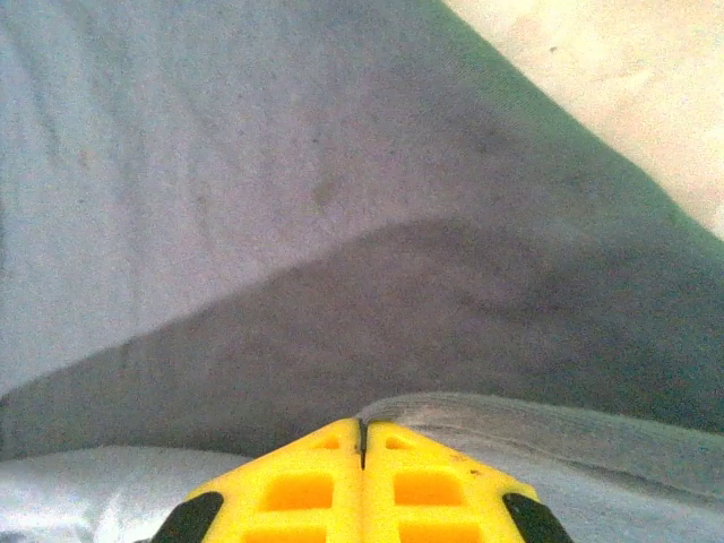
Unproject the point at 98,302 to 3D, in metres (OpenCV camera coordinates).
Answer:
(-0.141, 0.014, 0.236)

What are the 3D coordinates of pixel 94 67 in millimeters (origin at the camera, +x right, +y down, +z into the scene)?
(-133, -104, 219)

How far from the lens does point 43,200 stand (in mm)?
246

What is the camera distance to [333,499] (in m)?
0.063

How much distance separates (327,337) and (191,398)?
85mm

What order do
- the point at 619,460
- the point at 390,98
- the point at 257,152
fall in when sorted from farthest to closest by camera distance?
the point at 257,152
the point at 390,98
the point at 619,460

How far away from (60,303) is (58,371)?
0.136 ft

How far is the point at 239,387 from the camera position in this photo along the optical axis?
0.201 metres

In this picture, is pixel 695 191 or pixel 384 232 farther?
pixel 384 232

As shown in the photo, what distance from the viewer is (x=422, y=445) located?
7.8 cm

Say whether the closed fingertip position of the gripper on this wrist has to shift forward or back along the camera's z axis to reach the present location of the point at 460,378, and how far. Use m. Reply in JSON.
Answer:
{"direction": "forward", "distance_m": 0.065}

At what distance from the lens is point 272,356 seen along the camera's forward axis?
19.2cm

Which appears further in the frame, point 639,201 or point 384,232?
point 384,232

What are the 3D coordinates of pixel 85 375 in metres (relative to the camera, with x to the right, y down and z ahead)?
(-0.155, 0.055, 0.247)

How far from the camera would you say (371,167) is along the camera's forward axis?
0.164 m

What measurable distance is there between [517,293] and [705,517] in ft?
0.256

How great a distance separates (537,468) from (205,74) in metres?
0.196

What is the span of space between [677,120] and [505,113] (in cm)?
4.8

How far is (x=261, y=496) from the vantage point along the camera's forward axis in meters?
0.065

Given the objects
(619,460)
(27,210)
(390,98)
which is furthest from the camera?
(27,210)

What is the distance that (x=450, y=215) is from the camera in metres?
0.154

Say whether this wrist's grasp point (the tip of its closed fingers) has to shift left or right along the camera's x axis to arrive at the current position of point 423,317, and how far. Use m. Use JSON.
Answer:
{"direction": "right", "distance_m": 0.022}

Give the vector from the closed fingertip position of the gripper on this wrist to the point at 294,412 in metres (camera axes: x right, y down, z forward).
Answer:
(-0.029, 0.023, 0.097)

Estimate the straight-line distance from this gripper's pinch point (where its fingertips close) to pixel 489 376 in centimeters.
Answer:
7.5

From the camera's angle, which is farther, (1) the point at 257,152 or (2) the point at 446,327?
(1) the point at 257,152

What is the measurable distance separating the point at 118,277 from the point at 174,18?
0.127 m

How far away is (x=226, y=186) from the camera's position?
192mm
